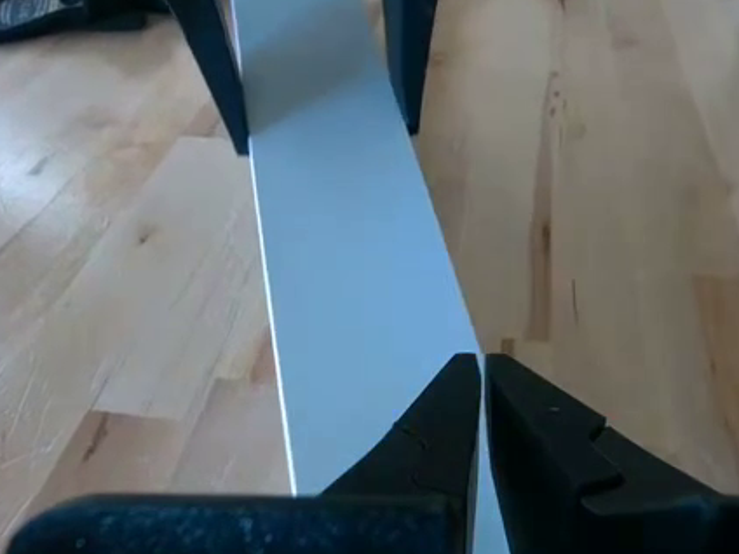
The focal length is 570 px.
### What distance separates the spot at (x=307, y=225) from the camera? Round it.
16 centimetres

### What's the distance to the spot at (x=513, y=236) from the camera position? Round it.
27 centimetres

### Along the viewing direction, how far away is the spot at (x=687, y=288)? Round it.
24 centimetres

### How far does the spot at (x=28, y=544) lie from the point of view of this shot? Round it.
4 centimetres

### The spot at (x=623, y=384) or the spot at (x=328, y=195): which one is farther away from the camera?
the spot at (x=623, y=384)

